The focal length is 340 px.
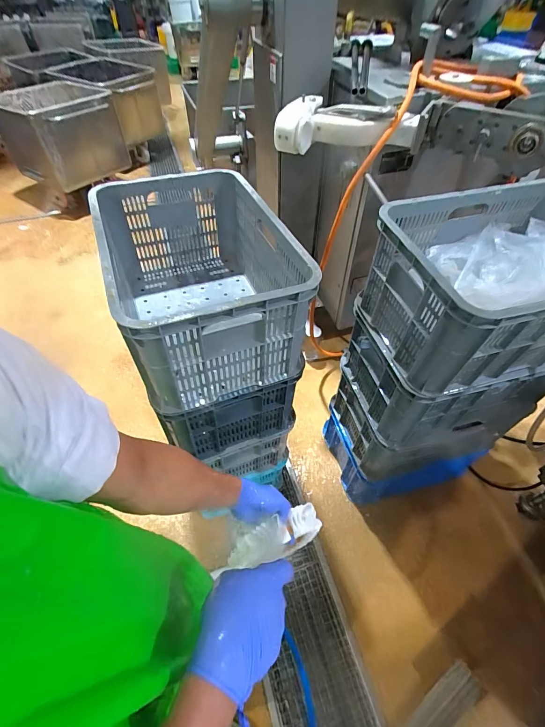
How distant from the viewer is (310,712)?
100.2 centimetres

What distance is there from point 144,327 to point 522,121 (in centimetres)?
111.5

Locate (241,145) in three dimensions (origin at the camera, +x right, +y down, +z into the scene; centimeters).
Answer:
(-20.6, -146.2, 228.2)

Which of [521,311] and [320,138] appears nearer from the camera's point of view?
[521,311]

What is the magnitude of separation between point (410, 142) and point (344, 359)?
64.7 cm

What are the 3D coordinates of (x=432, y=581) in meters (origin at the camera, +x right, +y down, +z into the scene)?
(0.550, 0.749, 1.168)

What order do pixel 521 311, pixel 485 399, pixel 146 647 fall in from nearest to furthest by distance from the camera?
pixel 146 647
pixel 521 311
pixel 485 399

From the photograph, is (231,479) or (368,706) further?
(368,706)

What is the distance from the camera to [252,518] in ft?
2.004

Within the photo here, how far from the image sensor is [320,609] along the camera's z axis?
113.7cm

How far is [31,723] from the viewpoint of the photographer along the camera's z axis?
0.629 ft

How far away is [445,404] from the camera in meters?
0.838

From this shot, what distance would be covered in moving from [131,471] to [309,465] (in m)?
1.189

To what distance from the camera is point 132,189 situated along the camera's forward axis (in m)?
0.863

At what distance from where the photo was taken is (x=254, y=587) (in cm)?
33.8

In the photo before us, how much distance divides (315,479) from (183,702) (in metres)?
1.216

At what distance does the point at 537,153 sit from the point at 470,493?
1.282 metres

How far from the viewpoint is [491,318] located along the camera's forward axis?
0.551 meters

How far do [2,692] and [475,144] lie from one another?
4.365ft

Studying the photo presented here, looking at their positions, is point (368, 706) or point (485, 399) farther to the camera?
point (368, 706)

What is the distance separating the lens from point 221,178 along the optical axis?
0.874m

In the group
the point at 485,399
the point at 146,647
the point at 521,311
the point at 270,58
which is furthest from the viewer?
the point at 270,58

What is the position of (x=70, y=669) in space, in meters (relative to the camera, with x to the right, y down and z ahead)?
(-0.134, 0.202, 0.225)
